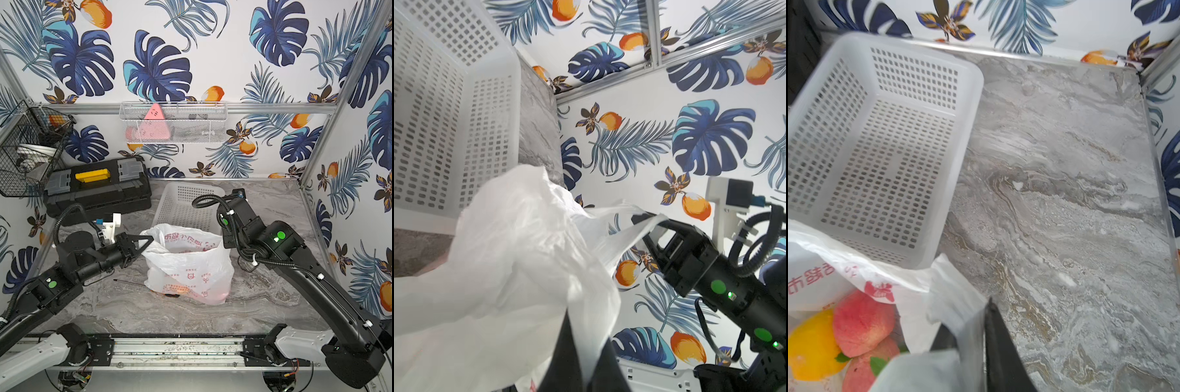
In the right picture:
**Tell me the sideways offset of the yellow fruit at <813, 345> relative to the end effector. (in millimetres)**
174 left

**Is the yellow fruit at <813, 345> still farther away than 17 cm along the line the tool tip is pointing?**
no

